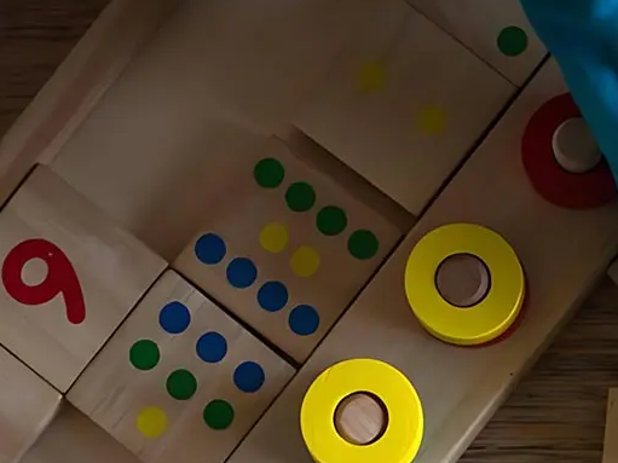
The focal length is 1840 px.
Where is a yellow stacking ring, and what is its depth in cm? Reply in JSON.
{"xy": [385, 444], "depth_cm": 45.1}
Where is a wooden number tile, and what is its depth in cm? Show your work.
Location: (292, 246)
Opposite edges: (207, 291), (385, 197)
Size in pixels = sqrt((385 - 207)^2 + (291 - 197)^2) = 201 px
Physical size: about 5.1 cm
Distance from the camera = focal length * physical size / size in pixels = 1840 * 5.1 / 201 = 46.7 cm
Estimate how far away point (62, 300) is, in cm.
47.0
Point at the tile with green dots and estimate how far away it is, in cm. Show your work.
Location: (179, 383)
Opposite edges: (125, 446), (234, 320)
Size in pixels = sqrt((234 - 125)^2 + (446 - 320)^2) = 167 px
Physical size: about 4.2 cm
Distance from the camera = focal length * physical size / size in pixels = 1840 * 4.2 / 167 = 46.3 cm
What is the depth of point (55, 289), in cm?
47.0
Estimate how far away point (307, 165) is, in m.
0.471
